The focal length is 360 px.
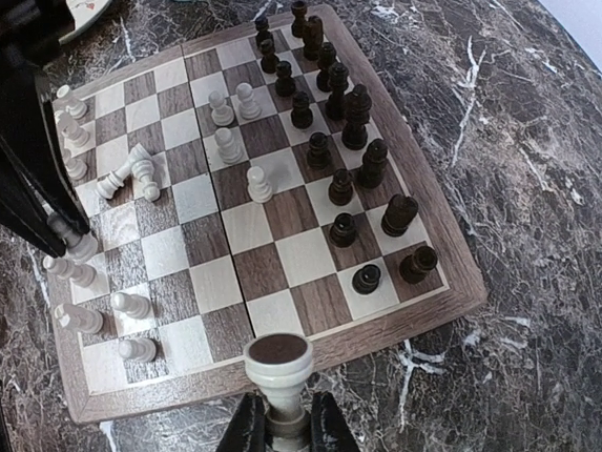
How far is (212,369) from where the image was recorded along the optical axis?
0.648ft

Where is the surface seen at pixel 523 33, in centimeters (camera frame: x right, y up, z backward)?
(26.1, 22.2, -32.2)

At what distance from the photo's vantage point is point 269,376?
7.7cm

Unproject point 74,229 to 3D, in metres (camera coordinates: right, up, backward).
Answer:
(-0.098, -0.002, -0.135)

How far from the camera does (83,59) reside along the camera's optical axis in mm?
327

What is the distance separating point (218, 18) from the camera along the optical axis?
33.4cm

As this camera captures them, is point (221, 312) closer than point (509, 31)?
Yes

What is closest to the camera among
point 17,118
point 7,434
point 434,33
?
point 17,118

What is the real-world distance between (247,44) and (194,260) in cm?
18.9

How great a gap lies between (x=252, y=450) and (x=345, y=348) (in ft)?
0.461

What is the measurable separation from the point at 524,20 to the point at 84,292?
0.528 meters

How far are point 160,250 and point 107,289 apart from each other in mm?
47

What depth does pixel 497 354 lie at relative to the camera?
0.714 feet

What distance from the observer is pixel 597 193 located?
25.5 cm

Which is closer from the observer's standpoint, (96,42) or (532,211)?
(532,211)

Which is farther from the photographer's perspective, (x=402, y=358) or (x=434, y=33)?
(x=434, y=33)

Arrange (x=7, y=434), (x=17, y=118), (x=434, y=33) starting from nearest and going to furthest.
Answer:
(x=17, y=118) < (x=7, y=434) < (x=434, y=33)

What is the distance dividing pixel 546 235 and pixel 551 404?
13.1cm

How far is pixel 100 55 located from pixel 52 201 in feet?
0.991

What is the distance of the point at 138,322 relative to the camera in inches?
8.19

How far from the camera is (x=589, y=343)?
0.702 ft

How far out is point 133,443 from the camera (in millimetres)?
203

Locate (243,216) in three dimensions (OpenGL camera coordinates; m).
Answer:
(-0.037, 0.006, -0.229)
